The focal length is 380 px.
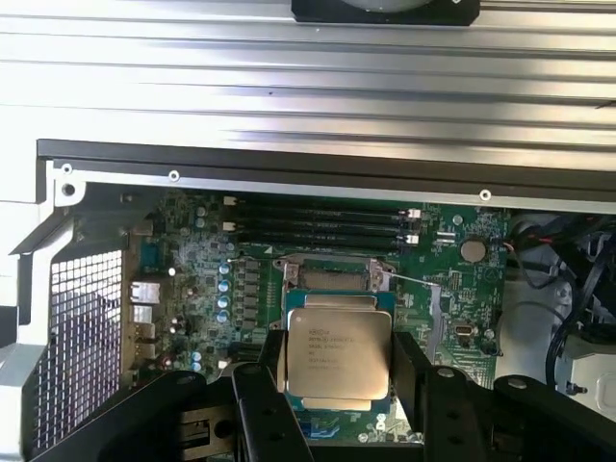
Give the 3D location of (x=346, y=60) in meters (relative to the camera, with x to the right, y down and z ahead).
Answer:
(0.034, -0.153, 0.330)

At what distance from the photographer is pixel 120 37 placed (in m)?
0.340

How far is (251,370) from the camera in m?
0.106

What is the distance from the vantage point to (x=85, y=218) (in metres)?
0.201

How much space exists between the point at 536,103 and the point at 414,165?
234 millimetres

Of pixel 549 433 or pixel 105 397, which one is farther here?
pixel 105 397

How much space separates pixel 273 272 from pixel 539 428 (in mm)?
253

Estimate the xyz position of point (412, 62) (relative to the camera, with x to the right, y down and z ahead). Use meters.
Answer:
(0.091, -0.151, 0.327)

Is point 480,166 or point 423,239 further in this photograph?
point 423,239

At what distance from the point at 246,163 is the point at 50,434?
0.191 metres

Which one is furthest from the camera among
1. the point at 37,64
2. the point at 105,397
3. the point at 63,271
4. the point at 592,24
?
the point at 37,64

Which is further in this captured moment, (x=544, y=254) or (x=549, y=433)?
(x=544, y=254)

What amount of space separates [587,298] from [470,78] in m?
0.201

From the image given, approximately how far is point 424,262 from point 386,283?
40 mm

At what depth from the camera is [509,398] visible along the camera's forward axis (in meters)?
0.094

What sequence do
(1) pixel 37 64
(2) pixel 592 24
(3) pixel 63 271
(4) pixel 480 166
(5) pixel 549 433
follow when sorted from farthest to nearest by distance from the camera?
1. (1) pixel 37 64
2. (2) pixel 592 24
3. (3) pixel 63 271
4. (4) pixel 480 166
5. (5) pixel 549 433

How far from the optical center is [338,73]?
33.1cm

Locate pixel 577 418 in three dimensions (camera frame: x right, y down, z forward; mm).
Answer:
(61, 41, 84)

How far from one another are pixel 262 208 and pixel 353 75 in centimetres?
14.1

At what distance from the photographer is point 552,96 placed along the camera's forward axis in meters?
0.322

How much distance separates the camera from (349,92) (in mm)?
331

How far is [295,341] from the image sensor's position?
14.5 cm

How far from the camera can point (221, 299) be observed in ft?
1.059
